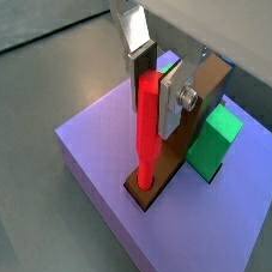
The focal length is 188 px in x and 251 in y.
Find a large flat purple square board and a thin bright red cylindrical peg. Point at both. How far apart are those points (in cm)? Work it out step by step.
Large flat purple square board: at (109, 181), depth ≈ 20.6 cm
Thin bright red cylindrical peg: at (149, 133), depth ≈ 14.7 cm
Offset across the image ≈ 5.5 cm
Depth offset = 20.6 - 14.7 = 5.9 cm
Straight-line distance = sqrt(offset across the image^2 + depth offset^2) = sqrt(5.5^2 + 5.9^2) = 8.1 cm
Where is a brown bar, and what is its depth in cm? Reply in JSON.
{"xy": [175, 150], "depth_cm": 22.0}
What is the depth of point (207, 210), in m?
0.206
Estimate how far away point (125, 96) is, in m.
0.271
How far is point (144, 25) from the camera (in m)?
0.126
